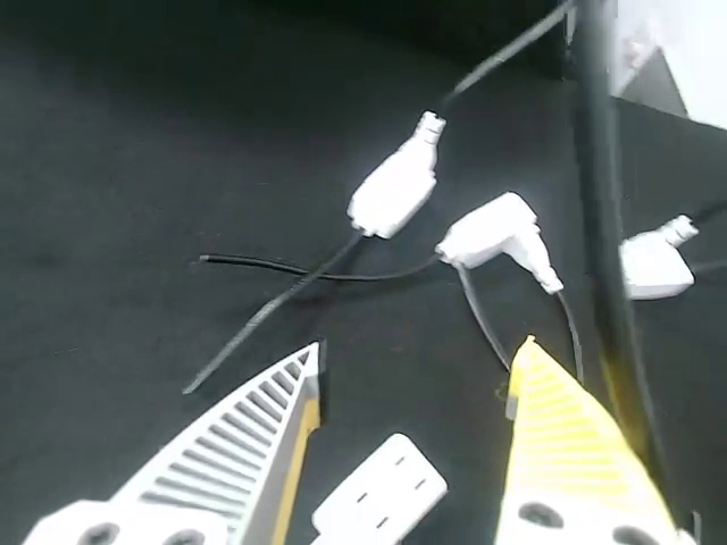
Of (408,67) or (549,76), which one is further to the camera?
(549,76)

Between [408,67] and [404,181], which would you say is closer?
[404,181]

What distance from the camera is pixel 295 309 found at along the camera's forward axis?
0.26 meters

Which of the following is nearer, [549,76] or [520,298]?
[520,298]

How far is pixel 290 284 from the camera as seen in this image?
0.27 m

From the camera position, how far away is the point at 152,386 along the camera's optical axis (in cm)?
22.5

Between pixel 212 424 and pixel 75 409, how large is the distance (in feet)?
0.49

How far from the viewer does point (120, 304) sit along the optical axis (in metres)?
0.24

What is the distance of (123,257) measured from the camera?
0.26 metres

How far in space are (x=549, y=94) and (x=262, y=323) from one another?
0.30 metres

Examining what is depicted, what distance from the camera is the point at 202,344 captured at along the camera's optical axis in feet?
0.79

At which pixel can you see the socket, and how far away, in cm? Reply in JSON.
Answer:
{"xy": [381, 500], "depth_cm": 20.6}

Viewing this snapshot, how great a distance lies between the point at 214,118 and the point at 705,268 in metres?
0.33

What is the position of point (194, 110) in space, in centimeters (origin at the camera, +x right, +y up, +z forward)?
(-9.6, 9.5, 31.8)

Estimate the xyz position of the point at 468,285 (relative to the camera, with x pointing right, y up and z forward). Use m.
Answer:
(0.065, -0.011, 0.284)

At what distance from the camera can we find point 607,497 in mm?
78

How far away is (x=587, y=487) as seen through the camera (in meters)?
0.08

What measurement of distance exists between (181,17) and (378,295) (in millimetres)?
247
